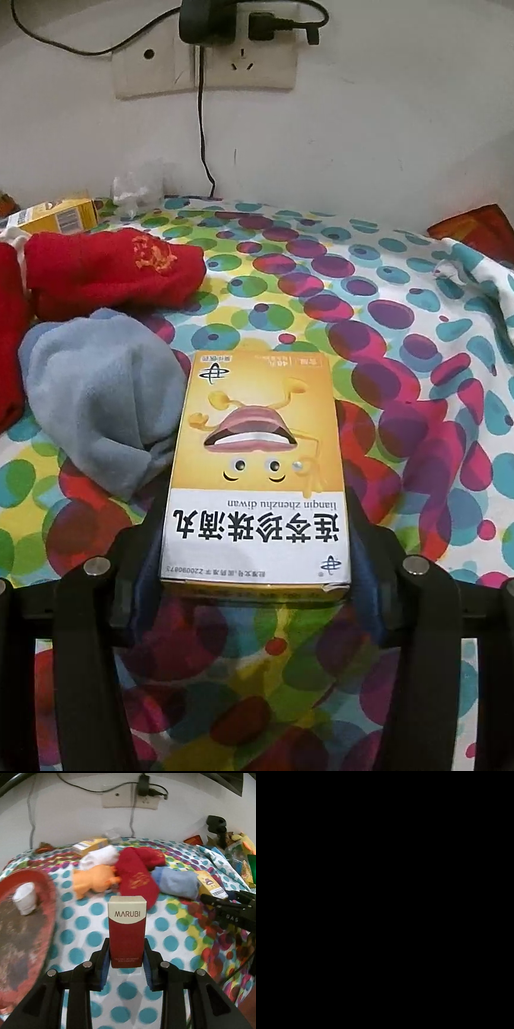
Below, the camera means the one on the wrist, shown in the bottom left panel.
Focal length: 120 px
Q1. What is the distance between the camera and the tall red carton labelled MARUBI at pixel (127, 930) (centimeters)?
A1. That's 9.1 centimeters.

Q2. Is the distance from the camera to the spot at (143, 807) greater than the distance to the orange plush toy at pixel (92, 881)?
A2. Yes.

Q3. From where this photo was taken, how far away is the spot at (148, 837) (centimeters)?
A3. Approximately 38.4 centimeters.

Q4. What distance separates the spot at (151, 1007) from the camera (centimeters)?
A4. 10.1 centimeters or so.

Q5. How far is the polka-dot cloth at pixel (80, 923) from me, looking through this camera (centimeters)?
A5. The camera is 17.3 centimeters from the polka-dot cloth at pixel (80, 923).

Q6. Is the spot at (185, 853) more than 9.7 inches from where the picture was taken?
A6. Yes.

